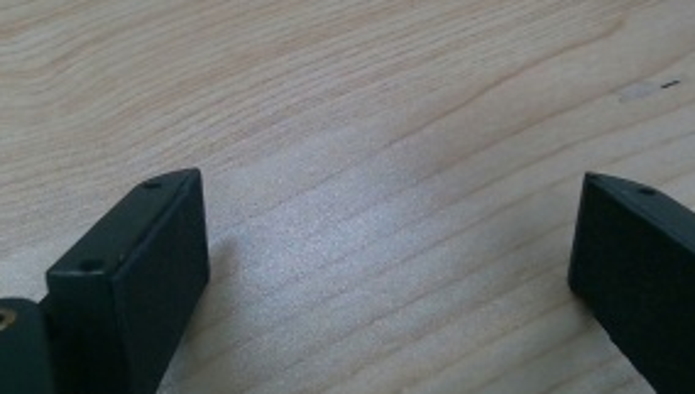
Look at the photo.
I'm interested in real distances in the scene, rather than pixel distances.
**Question:** Next, the distance between point (292, 179) and point (417, 334).
**Answer:** Roughly 4.1 centimeters.

**Question:** Next, the distance between point (632, 150) and point (424, 314).
**Answer:** Roughly 6.2 centimeters.

**Question:** Next, the distance between point (204, 324) and point (292, 285).
**Answer:** Roughly 1.8 centimeters.

